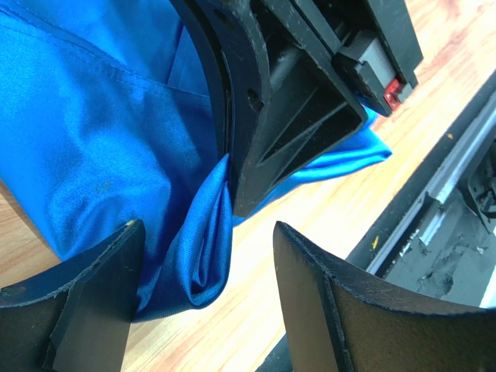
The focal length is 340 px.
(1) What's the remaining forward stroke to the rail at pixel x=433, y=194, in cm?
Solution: Something like 13.0 cm.
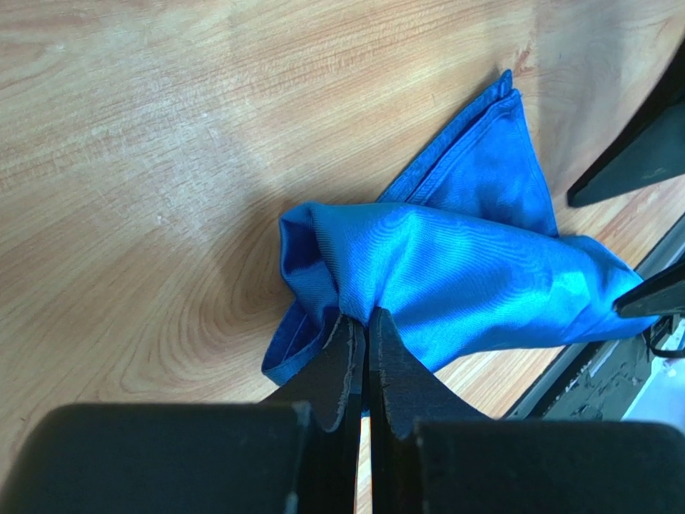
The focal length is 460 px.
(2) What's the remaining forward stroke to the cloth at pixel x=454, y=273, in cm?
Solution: Something like 2.6 cm.
